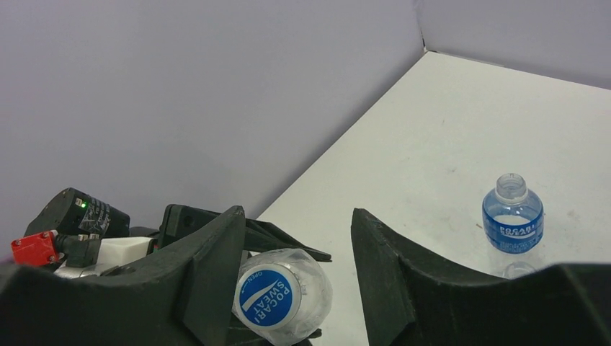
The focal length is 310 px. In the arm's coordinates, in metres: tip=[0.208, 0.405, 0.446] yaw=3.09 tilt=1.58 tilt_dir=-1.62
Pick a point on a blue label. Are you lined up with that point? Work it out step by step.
Blue label: pixel (266, 295)
Going straight down, the gripper lands: below the image
Offset right in the image ≈ -0.025 m
Offset up in the image ≈ -0.030 m, after correcting for the viewing angle (in raw pixels, the point is above the landing spot)
Image right, in the arm's axes = (cos(yaw), sin(yaw)) = (cos(3.09), sin(3.09)) = (-0.999, 0.052)
Image up, in the arm's axes = (-sin(yaw), cos(yaw)) = (-0.052, -0.999)
Move = offset right × image right + offset up × image up = -0.025 × (-0.999, 0.052) + (-0.030) × (-0.052, -0.999) = (0.027, 0.029) m
Goal = tip + move = (0.208, 0.405) + (0.027, 0.029) = (0.235, 0.434) m
Length of the move = √(0.027² + 0.029²) = 0.040 m
Lined up (within 0.02 m)? 0.040 ≥ 0.02, so no
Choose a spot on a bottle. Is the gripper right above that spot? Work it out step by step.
Bottle: pixel (512, 205)
Going straight down, the gripper lands: below the image
Offset right in the image ≈ 0.138 m
Offset up in the image ≈ 0.114 m
Image right, in the arm's axes = (cos(yaw), sin(yaw)) = (cos(3.09), sin(3.09)) = (-0.999, 0.052)
Image up, in the arm's axes = (-sin(yaw), cos(yaw)) = (-0.052, -0.999)
Move = offset right × image right + offset up × image up = 0.138 × (-0.999, 0.052) + 0.114 × (-0.052, -0.999) = (-0.144, -0.107) m
Goal = tip + move = (0.208, 0.405) + (-0.144, -0.107) = (0.064, 0.298) m
Length of the move = √((-0.144)² + (-0.107)²) = 0.179 m
Lined up (within 0.02 m)? 0.179 ≥ 0.02, so no
